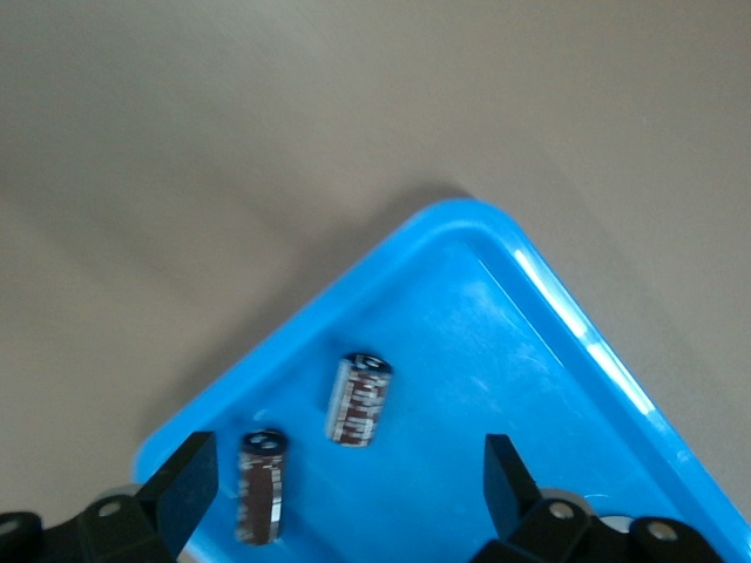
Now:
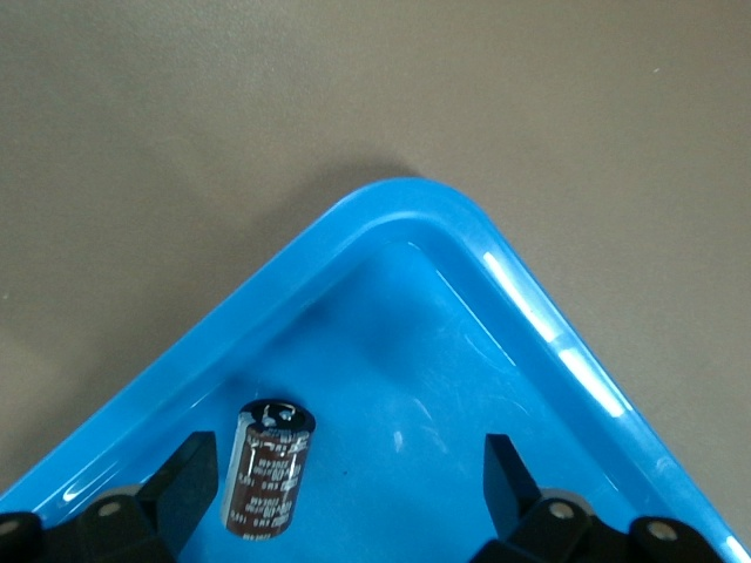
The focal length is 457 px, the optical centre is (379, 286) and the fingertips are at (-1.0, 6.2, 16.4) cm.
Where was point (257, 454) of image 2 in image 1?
[355, 386]
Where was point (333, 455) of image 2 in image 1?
[402, 396]
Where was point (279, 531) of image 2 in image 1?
[367, 443]
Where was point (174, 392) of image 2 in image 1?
[293, 348]
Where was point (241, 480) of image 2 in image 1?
[343, 404]
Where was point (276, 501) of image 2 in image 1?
[366, 421]
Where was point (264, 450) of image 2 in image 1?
[359, 384]
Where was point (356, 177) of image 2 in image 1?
[425, 196]
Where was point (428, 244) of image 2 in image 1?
[476, 244]
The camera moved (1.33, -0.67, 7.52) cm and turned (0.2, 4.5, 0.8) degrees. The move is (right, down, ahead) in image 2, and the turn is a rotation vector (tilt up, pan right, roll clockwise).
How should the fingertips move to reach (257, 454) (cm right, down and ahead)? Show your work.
Same point in image 1: (355, 386)
Lens distortion: small
With the camera's turn undone = (355, 386) rotated by (-0.2, -4.5, -0.8) degrees = (320, 389)
Parallax in y = 389 - 454 = -65 px
Pixels from centre = 389 - 286 = 103 px
Depth = (focal length · move down - pixels from centre · move ahead) / parallax = (457 · (-0.67) - 103 · 7.52) / (-65) = (-306.19 - 774.56) / (-65) = -1080.75 / (-65) = 16.6 cm
Right of the camera = (x - centre x) · depth / focal length = (257 - 379) · 16.6 / 457 = -4.4 cm
Down from the camera = (y - centre y) · depth / focal length = (454 - 286) · 16.6 / 457 = 6.1 cm
From the fingertips = (right, down, depth) - fingertips = (-4.4, 6.1, 16.6) - (-1.0, 6.2, 16.4) = (-3.4, -0.1, 0.2) cm
Between the fingers? maybe
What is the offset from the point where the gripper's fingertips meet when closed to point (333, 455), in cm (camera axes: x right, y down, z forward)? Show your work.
Same point in image 1: (402, 396)
Lens distortion: small
With the camera's turn undone = (402, 396) rotated by (-0.2, -4.5, -0.8) degrees = (368, 397)
Parallax in y = 397 - 455 = -58 px
Pixels from centre = 397 - 286 = 111 px
Depth = (focal length · move down - pixels from centre · move ahead) / parallax = (457 · (-0.67) - 111 · 7.52) / (-58) = (-306.19 - 834.72) / (-58) = -1140.91 / (-58) = 19.7 cm
Right of the camera = (x - centre x) · depth / focal length = (333 - 379) · 19.7 / 457 = -2.0 cm
Down from the camera = (y - centre y) · depth / focal length = (455 - 286) · 19.7 / 457 = 7.3 cm
From the fingertips = (right, down, depth) - fingertips = (-2.0, 7.3, 19.7) - (-1.0, 6.2, 16.4) = (-1.0, 1.1, 3.3) cm
Between the fingers? no
